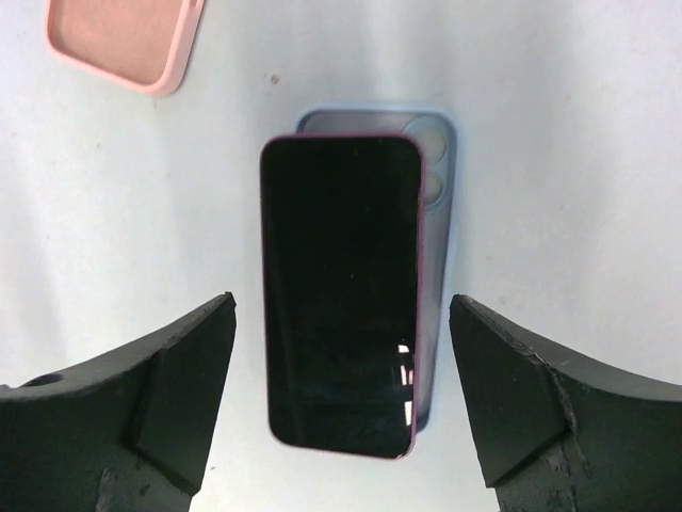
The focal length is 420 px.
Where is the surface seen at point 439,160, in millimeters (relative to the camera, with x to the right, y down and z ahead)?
(41, -43, 181)

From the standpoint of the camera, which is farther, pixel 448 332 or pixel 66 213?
pixel 66 213

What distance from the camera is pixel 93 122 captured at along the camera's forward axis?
0.22 metres

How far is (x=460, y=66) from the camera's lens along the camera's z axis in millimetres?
173

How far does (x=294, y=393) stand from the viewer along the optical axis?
0.657 ft

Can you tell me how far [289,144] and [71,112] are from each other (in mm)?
131

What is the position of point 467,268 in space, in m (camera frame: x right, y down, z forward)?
(0.054, 0.004, 0.187)

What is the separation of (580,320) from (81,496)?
0.603ft

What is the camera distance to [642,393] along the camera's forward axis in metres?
0.07

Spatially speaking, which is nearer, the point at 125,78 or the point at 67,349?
the point at 125,78

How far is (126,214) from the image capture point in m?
0.22

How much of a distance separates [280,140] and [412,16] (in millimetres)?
76

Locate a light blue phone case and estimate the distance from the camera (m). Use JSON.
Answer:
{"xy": [436, 213], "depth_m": 0.186}

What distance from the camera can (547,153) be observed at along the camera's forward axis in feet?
0.56

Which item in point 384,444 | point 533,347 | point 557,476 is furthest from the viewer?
point 384,444

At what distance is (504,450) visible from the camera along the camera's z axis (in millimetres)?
100

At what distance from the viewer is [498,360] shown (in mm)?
104

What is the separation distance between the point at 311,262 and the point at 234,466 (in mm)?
138
